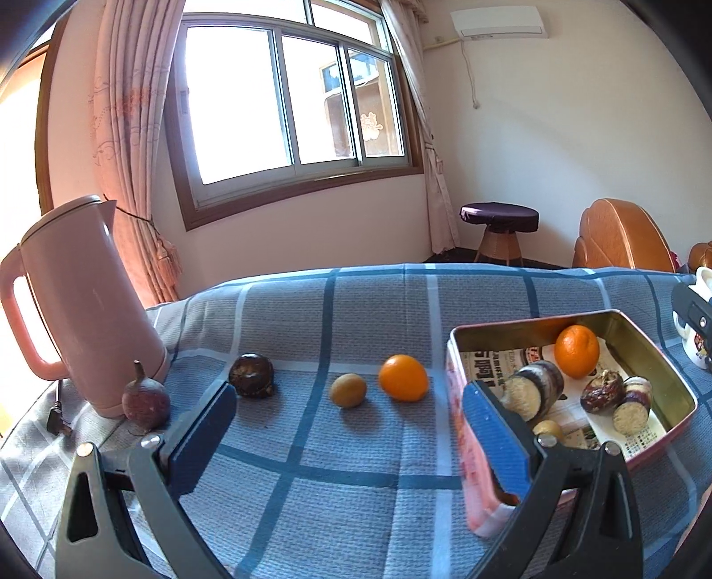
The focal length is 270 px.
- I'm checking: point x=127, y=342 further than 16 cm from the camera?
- Yes
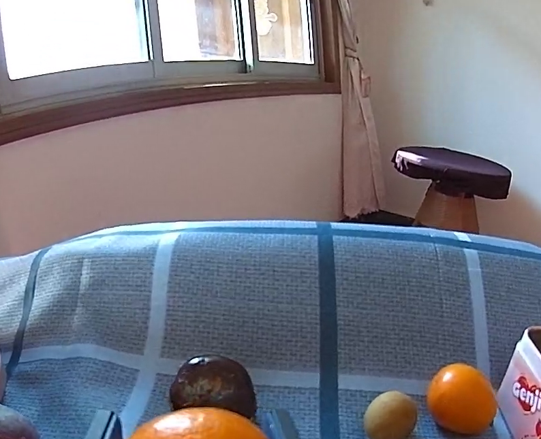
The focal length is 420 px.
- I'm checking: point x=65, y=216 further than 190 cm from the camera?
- No
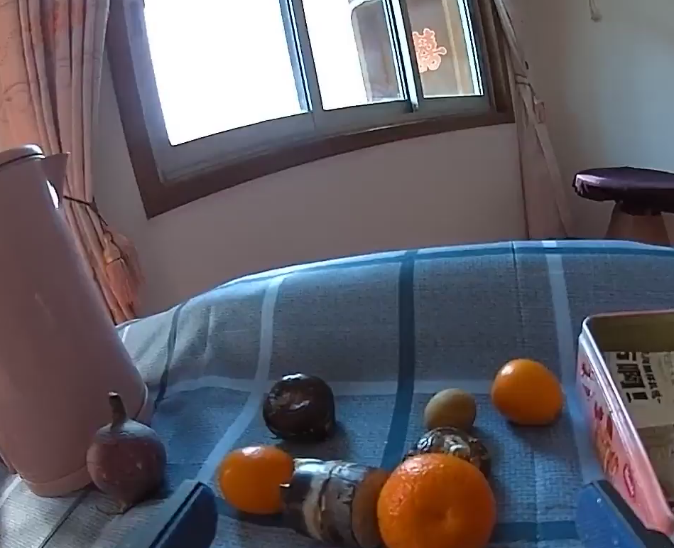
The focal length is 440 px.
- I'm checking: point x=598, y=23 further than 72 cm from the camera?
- Yes
